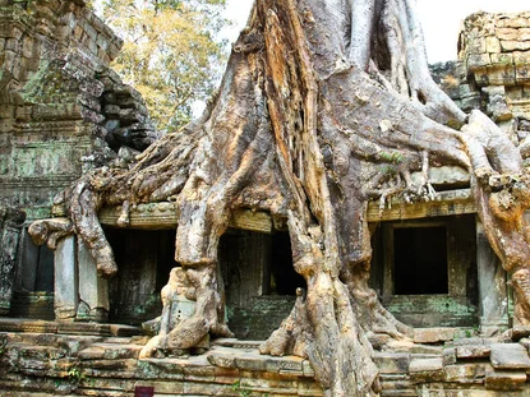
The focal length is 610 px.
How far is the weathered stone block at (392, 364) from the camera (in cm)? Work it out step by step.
Opposite edges: (374, 361), (409, 361)
True size: about 31.7 cm
Size in the image = 409 - 374 = 35 px
Distance from the camera = focal length * true size / size in the image = 610 * 31.7 / 35 = 552.5 cm
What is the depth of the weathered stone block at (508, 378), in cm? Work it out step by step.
Opposite edges: (484, 377), (526, 381)
True size: about 34.1 cm
Size in the image = sqrt((526 - 484)^2 + (381 - 377)^2) = 42 px
Distance from the camera = focal length * true size / size in the image = 610 * 34.1 / 42 = 495.3 cm
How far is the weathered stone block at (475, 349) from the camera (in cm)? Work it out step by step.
Opposite edges: (455, 349), (490, 347)
True size: about 29.5 cm
Size in the image = sqrt((490 - 455)^2 + (349 - 347)^2) = 35 px
Distance from the camera = focal length * true size / size in the image = 610 * 29.5 / 35 = 514.1 cm
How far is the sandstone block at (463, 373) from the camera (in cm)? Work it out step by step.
Opposite edges: (444, 373), (485, 373)
True size: about 33.6 cm
Size in the image = 485 - 444 = 41 px
Distance from the camera = focal length * true size / size in the image = 610 * 33.6 / 41 = 499.9 cm
